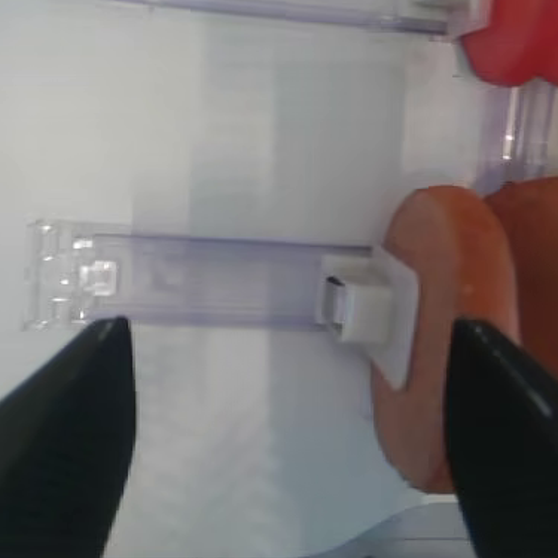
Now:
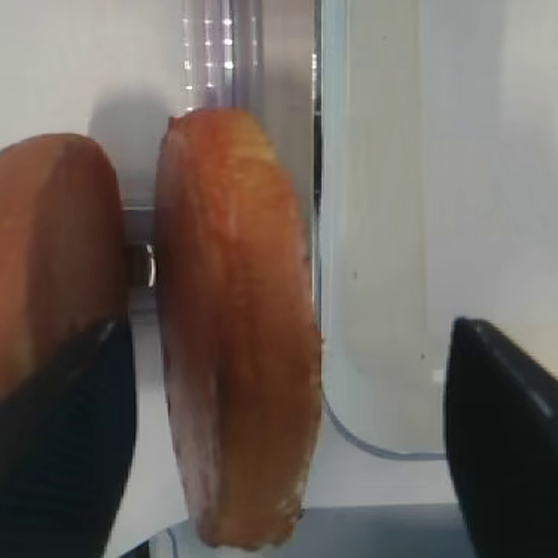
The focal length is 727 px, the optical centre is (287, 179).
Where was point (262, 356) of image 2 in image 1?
out of view
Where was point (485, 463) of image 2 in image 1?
on the gripper
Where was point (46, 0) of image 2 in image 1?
[384, 92]
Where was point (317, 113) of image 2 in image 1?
hidden
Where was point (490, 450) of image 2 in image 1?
on the gripper
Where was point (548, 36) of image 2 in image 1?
out of view
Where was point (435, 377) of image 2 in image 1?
out of view
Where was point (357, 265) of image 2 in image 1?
out of view
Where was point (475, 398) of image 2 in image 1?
on the gripper
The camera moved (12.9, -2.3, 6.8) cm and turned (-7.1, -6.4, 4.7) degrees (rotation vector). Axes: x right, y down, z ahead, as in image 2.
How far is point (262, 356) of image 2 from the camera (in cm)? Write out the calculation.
In image 1: out of view, so can't triangulate
Depth ≈ 11.8 cm
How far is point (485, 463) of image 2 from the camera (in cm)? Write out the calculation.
In image 1: it moves with the camera, so can't triangulate
Depth ≈ 10.1 cm
